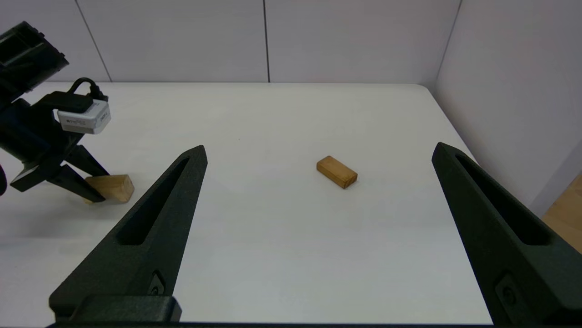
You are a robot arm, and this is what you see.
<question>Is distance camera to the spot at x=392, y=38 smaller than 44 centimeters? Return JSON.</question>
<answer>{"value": false}</answer>
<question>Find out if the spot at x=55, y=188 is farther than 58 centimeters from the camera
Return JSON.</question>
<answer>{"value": false}</answer>
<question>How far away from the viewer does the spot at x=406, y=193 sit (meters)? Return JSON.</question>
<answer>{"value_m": 0.417}</answer>
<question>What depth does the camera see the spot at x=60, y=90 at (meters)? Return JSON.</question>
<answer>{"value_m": 0.682}</answer>
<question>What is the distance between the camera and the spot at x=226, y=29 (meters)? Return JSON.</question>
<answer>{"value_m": 0.622}</answer>
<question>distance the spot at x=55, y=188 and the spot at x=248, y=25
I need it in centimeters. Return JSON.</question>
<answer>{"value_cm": 45.8}</answer>
